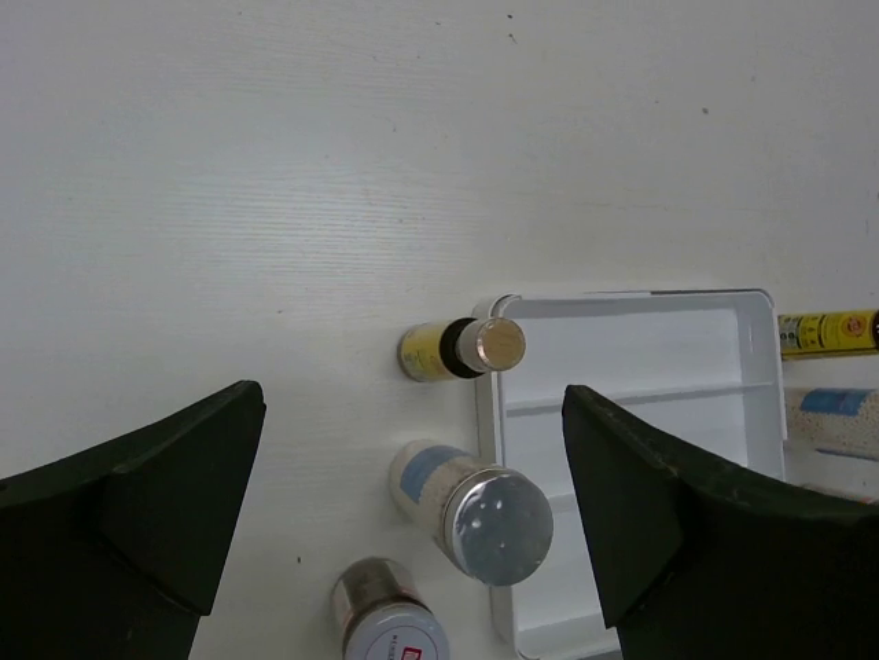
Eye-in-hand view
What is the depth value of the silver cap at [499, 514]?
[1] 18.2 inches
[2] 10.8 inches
2
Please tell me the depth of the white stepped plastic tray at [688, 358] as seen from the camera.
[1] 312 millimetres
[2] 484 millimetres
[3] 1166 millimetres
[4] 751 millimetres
2
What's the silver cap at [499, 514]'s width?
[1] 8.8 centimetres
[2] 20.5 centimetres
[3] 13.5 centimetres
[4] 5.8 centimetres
4
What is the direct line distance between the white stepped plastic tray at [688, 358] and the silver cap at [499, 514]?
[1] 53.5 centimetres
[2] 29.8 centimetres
2
